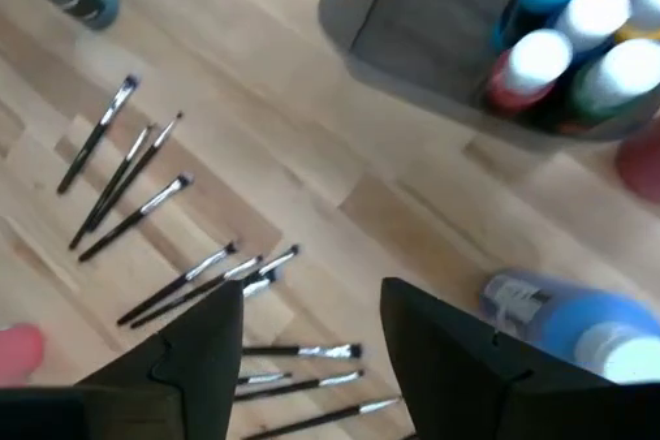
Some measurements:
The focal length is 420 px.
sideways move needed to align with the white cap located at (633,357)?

Right by 11.7 centimetres

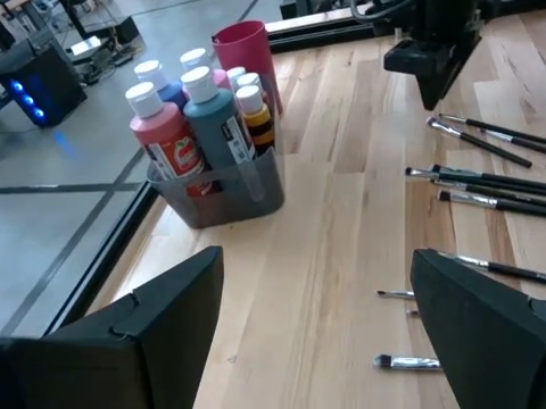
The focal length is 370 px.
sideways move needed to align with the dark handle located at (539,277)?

Right by 18.8 centimetres

